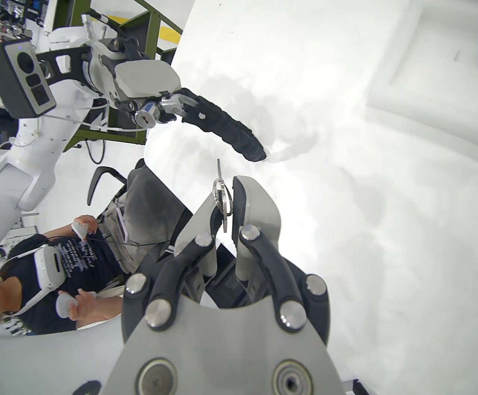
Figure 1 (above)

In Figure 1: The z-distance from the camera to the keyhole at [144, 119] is 16.3 cm.
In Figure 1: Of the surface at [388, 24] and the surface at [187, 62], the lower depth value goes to the surface at [388, 24].
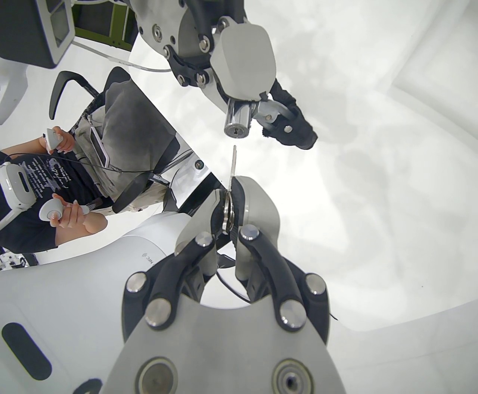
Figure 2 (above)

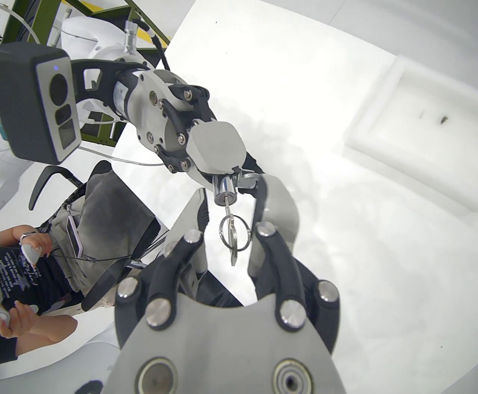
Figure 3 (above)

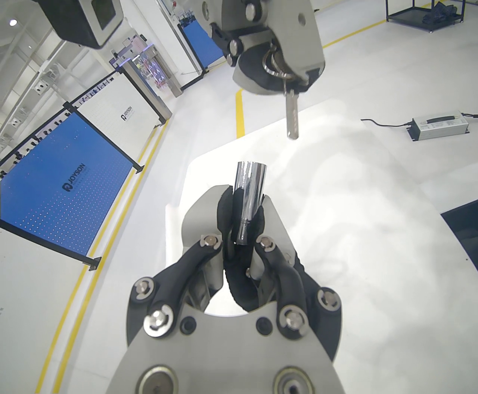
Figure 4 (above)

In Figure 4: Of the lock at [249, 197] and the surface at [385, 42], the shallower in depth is the lock at [249, 197].
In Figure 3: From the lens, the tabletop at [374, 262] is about 32.1 cm away.
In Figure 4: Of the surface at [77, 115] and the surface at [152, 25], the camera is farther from the surface at [152, 25].
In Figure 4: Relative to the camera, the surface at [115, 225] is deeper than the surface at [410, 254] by 185.9 cm.
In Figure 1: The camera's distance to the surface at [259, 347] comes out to 5.1 cm.
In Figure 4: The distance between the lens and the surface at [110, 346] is 115.2 cm.
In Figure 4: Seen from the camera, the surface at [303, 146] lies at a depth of 50.8 cm.
